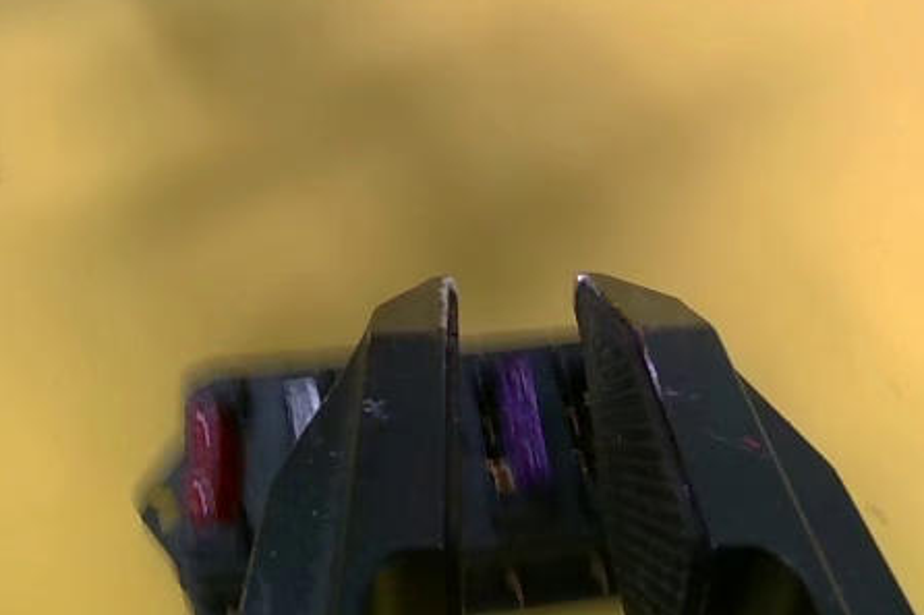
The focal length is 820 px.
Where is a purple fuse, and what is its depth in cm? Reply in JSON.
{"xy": [521, 421], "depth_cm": 13.5}
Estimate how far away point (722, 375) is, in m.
0.072
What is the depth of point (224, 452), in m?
0.135
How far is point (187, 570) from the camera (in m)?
0.131
